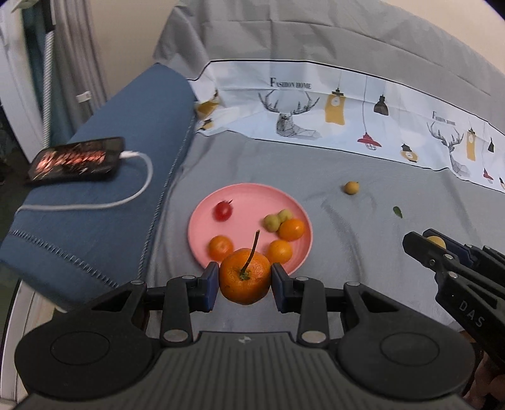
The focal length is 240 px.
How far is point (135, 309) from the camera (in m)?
0.071
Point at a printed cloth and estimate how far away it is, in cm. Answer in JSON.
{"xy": [347, 104], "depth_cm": 64.0}
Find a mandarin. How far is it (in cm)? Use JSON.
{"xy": [245, 278], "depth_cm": 13.7}
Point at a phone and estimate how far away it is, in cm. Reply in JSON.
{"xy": [76, 160], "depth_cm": 25.6}
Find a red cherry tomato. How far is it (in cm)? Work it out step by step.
Location: (222, 211)
Endpoints: (222, 200), (223, 221)
Span in the image = √((223 − 222)² + (221 − 200)²) = 21 px
True span ≈ 3.7 cm
Depth = focal length × true span / span in the image = 240 × 3.7 / 21 = 42.3 cm
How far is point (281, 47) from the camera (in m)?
0.553
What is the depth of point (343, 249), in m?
0.383
